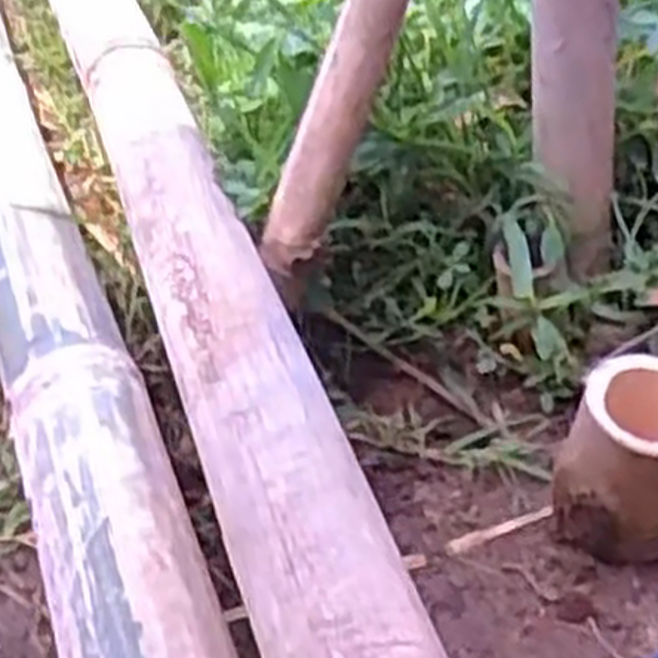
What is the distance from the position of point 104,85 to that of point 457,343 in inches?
12.70

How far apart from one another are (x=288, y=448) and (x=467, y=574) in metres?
0.216

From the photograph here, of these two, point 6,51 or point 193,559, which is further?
point 6,51

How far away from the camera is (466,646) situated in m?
0.696

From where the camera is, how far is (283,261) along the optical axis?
0.759 metres

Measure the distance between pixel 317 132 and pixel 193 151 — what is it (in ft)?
0.376

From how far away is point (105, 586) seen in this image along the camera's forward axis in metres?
0.567

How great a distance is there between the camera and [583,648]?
69.0cm

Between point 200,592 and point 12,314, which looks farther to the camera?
point 12,314

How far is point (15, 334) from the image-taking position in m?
0.713

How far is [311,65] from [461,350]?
23.9cm

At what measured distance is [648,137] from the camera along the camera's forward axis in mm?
855

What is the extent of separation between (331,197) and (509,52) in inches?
10.69

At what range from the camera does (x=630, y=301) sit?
0.841m

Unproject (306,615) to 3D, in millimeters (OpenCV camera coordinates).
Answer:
(-10, 119, 500)

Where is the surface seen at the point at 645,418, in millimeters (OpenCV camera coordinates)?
(187, 53, 708)

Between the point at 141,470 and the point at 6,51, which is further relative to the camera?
the point at 6,51

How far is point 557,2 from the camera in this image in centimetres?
75.9

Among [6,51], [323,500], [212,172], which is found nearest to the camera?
[323,500]

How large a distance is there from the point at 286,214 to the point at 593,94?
23.4 cm

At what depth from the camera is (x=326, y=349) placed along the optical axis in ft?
2.806

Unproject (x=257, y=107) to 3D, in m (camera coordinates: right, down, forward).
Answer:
(-0.052, -0.160, 0.851)

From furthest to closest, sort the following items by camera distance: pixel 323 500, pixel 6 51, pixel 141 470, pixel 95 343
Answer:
pixel 6 51 → pixel 95 343 → pixel 141 470 → pixel 323 500
